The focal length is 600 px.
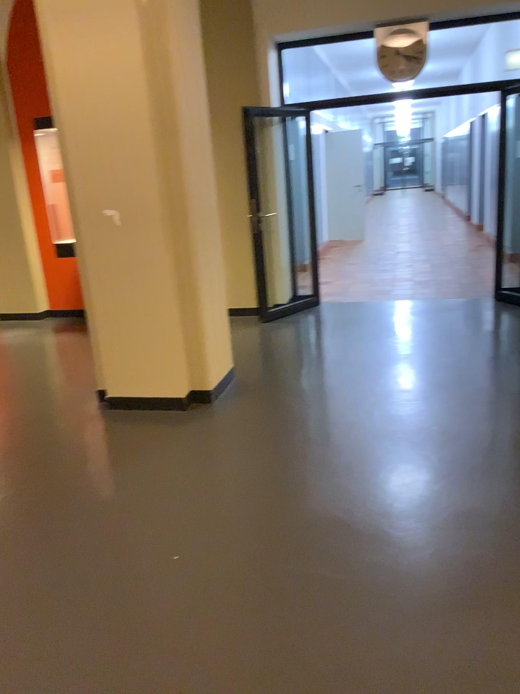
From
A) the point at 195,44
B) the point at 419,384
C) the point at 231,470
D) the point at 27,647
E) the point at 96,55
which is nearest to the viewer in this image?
the point at 27,647

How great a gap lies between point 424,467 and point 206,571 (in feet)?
3.93

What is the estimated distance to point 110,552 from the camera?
2407mm

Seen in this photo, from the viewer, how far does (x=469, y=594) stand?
2.02 m

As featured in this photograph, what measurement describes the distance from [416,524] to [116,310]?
222cm

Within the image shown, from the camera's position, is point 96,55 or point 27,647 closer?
point 27,647

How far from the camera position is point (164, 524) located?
8.45 feet

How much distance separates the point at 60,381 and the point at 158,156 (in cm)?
204

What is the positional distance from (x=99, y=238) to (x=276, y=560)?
7.37ft

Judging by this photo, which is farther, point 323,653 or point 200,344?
point 200,344

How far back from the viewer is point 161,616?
80.0 inches

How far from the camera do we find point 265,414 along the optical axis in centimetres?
366

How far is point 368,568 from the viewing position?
219cm

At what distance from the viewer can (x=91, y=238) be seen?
3647 mm

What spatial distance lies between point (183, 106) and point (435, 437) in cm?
239

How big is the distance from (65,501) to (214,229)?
1928 millimetres

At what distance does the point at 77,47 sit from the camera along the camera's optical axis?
10.8 ft

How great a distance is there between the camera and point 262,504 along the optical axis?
2.67 meters

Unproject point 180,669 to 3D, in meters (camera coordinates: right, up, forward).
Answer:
(-0.24, -0.97, 1.80)

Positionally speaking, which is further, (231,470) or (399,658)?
(231,470)

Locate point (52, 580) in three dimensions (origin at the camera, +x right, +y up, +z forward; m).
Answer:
(-0.79, -0.88, 2.27)

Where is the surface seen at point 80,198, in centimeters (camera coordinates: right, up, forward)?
(-109, 90, 360)

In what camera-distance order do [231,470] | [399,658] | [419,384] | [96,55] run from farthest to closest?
[419,384] > [96,55] > [231,470] > [399,658]
